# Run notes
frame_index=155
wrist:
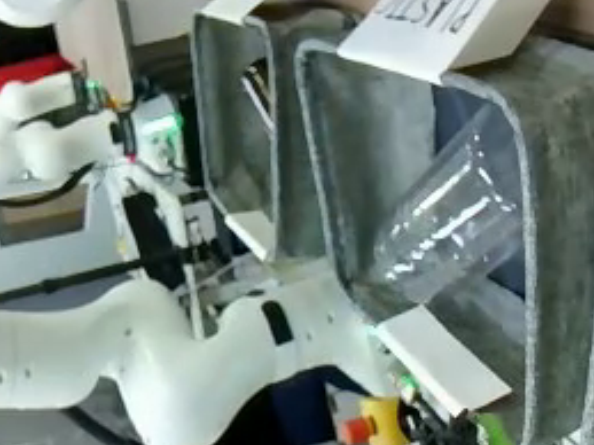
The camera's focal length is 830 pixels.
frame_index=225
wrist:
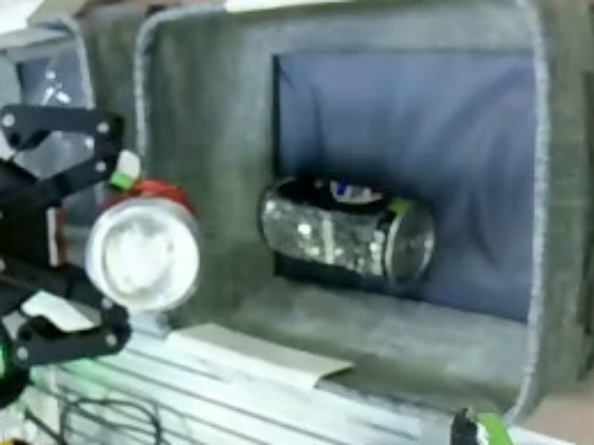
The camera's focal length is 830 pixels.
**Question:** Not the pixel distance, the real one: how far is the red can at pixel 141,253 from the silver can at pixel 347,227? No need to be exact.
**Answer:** Around 17 cm, point to point.

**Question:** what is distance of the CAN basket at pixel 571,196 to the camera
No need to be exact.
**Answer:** 39 cm, roughly.

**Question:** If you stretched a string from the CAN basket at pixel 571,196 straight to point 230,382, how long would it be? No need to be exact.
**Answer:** My estimate is 58 cm.

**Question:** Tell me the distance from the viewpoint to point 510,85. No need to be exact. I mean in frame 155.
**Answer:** That's 41 cm.

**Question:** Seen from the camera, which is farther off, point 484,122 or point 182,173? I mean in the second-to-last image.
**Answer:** Point 182,173, it's more distant.

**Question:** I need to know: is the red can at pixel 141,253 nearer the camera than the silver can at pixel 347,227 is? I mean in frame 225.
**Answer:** Yes

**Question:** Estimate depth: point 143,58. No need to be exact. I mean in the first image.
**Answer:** It's roughly 221 cm from the lens.

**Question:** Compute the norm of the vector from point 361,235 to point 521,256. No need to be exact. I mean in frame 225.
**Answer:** 10 cm or so.

